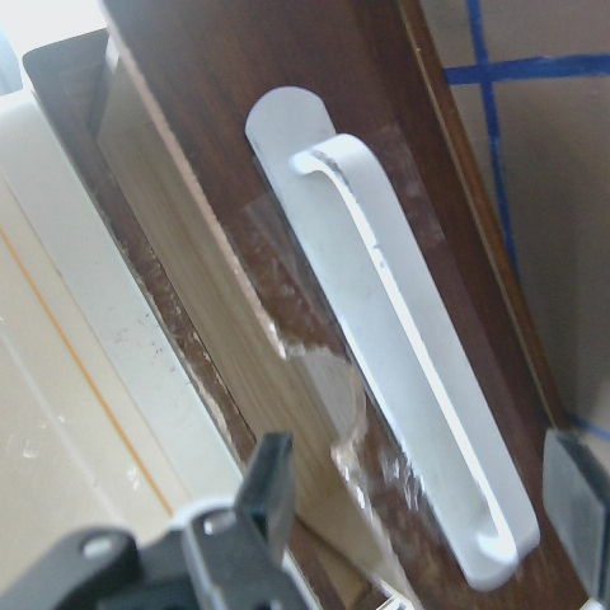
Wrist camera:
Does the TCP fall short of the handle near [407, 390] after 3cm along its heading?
yes

